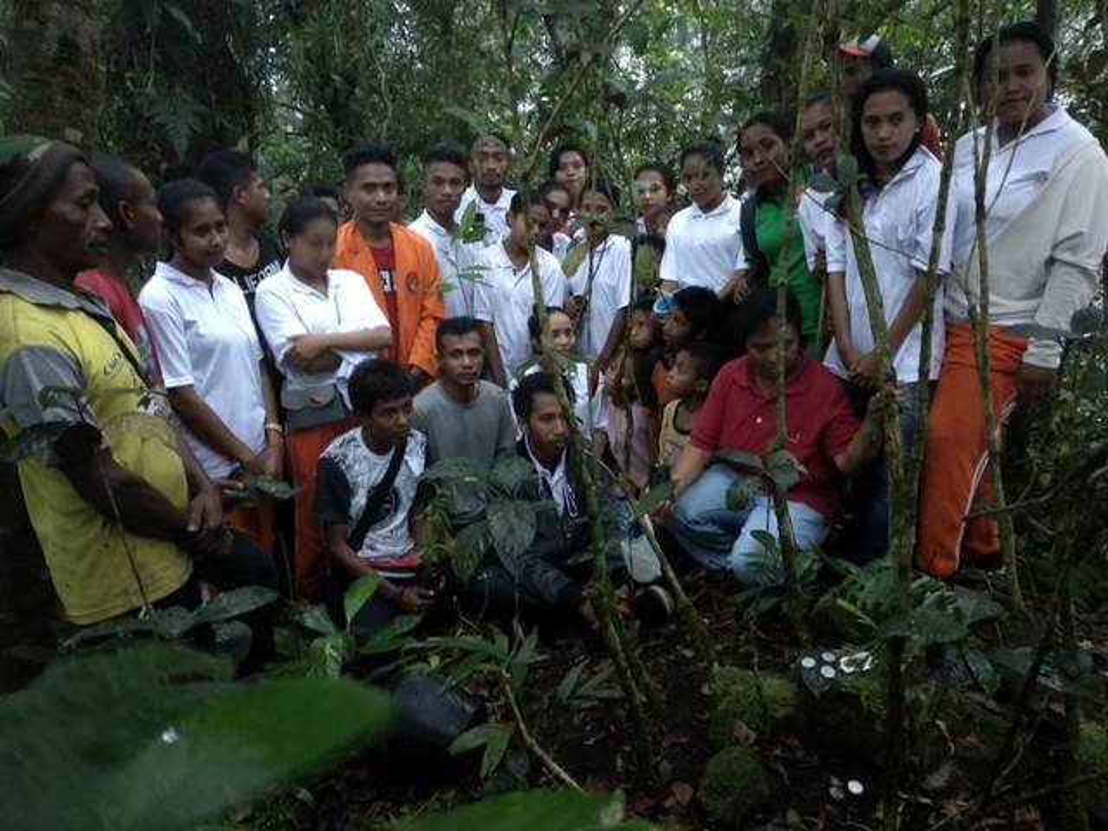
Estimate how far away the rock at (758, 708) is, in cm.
258.4
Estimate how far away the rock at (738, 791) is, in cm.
235.4
